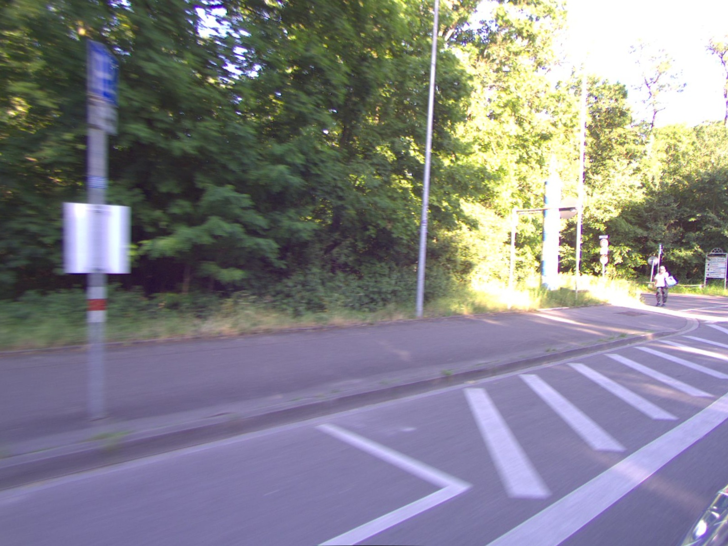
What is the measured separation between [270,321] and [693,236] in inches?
1265

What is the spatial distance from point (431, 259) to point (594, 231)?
22.2 m

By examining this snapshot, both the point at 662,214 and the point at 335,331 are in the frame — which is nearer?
the point at 335,331

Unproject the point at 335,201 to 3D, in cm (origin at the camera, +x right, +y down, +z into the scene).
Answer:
(-70, -168, 1108)

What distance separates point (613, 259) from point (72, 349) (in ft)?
114

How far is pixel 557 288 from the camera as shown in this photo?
623 inches

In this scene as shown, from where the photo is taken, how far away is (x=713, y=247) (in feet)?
102

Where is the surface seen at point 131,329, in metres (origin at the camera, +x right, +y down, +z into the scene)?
(-3.71, 0.86, 7.27)

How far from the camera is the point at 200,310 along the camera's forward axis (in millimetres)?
9214

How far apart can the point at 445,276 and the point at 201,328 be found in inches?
363

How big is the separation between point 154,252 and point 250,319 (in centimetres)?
194

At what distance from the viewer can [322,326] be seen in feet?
29.5

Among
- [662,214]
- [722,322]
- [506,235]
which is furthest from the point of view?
[662,214]

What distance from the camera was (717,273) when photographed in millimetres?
29137

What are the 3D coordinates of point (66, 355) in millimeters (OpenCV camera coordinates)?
(-3921, 1048, 6010)

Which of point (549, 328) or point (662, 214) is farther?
point (662, 214)

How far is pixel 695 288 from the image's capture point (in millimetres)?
28385

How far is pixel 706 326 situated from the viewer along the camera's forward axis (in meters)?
12.4

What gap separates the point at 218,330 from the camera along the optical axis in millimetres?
7794

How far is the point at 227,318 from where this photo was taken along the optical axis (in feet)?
29.3

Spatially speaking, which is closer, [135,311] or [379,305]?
[135,311]

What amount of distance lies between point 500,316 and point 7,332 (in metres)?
10.2

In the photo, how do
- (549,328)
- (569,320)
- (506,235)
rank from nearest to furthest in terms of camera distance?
(549,328) → (569,320) → (506,235)
